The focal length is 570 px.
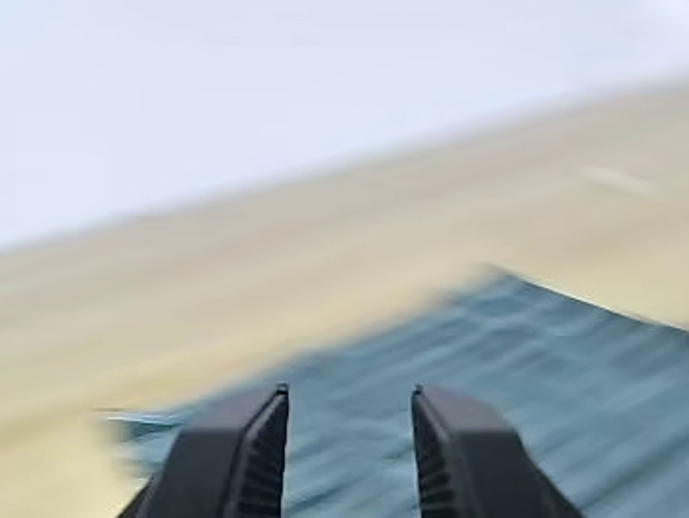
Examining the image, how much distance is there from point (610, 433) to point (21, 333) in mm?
438

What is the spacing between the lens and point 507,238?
504 mm

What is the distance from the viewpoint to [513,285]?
41.4 centimetres

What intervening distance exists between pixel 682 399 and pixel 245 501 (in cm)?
27.6

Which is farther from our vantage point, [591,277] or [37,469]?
[591,277]

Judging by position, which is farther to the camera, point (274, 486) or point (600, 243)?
point (600, 243)

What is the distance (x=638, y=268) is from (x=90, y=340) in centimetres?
40.8

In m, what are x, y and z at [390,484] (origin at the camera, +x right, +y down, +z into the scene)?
(0.020, 0.099, 0.241)

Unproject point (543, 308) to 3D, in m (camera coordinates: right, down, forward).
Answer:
(0.130, 0.033, 0.377)

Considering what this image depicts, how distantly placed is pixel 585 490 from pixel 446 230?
13.09 inches

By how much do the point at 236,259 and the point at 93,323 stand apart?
5.69 inches

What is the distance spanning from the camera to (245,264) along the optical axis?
1.751 ft

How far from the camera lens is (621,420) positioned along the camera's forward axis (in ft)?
0.871

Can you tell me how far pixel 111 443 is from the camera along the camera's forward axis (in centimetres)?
30.1

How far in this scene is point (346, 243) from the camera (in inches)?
21.35

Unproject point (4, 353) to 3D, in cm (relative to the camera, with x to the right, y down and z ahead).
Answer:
(-26.1, 7.3, 43.0)

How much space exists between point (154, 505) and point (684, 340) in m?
0.339

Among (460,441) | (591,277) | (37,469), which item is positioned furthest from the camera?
(591,277)

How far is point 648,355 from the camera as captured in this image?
31.4 centimetres

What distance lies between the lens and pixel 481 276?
0.438 meters

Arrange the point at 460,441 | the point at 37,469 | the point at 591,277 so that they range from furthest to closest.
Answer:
the point at 591,277, the point at 37,469, the point at 460,441

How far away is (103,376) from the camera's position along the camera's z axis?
37.3 cm
